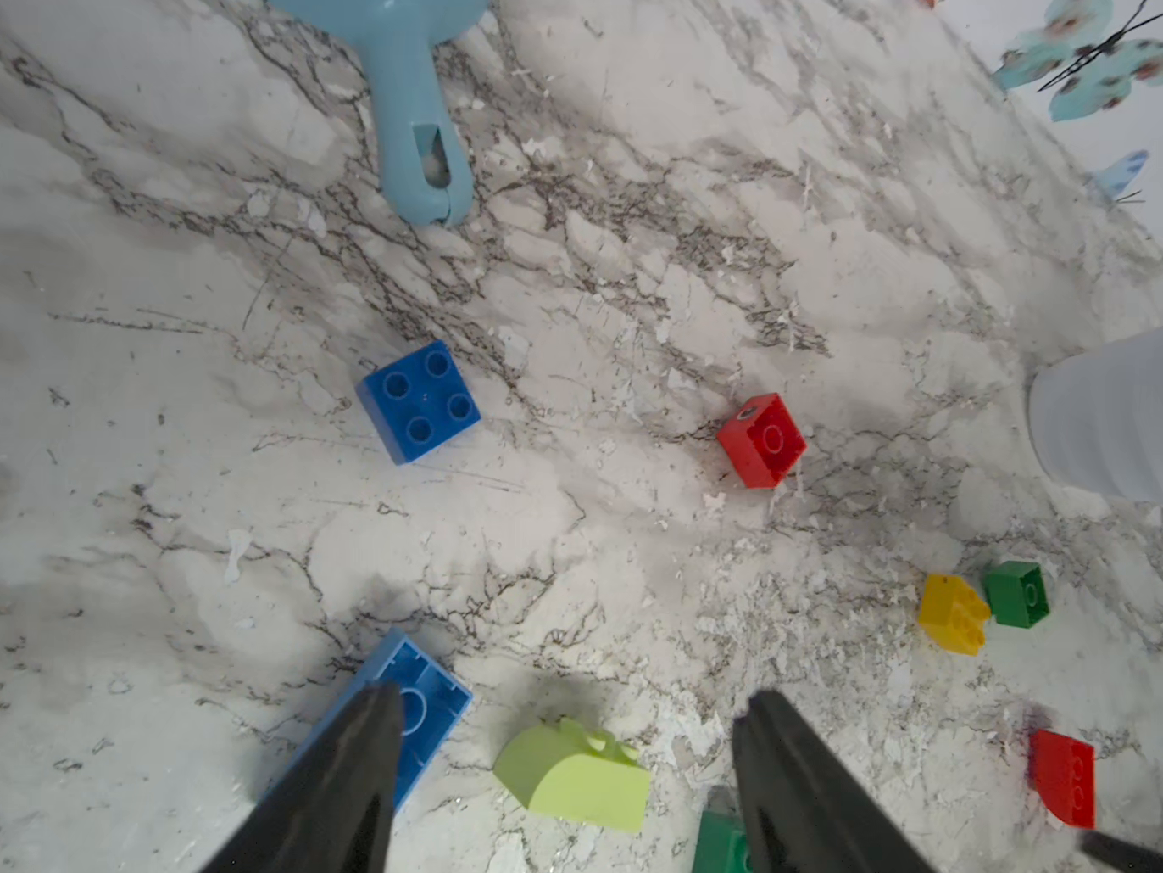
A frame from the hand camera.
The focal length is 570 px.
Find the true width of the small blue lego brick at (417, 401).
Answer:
34 mm.
